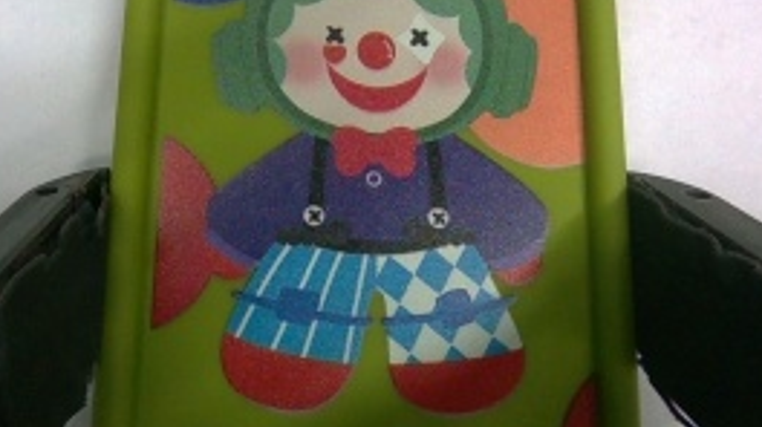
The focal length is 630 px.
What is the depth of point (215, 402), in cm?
8.0
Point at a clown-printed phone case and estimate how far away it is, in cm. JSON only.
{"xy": [368, 367], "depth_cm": 8.1}
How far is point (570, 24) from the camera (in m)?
0.089
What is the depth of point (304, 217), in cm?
8.5
